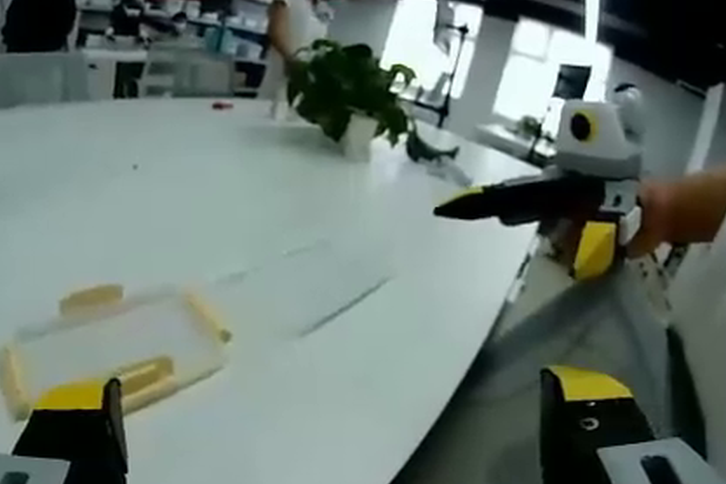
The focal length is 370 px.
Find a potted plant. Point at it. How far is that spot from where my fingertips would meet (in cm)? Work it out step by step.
Where the fingertips would meet: at (325, 351), depth ≈ 12.4 cm
Potted plant: at (342, 89), depth ≈ 86.9 cm
Ahead = object depth - fingertip depth = 86.9 - 12.4 = 74.5 cm
Right of the fingertips ≈ 2.5 cm
Down from the fingertips ≈ -33.9 cm
Distance = √(ahead² + right² + down²) = √(74.5² + 2.5² + (-33.9)²) = 81.9 cm
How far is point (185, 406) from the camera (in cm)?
22.8
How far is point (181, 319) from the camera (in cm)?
30.6
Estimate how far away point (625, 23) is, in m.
3.255
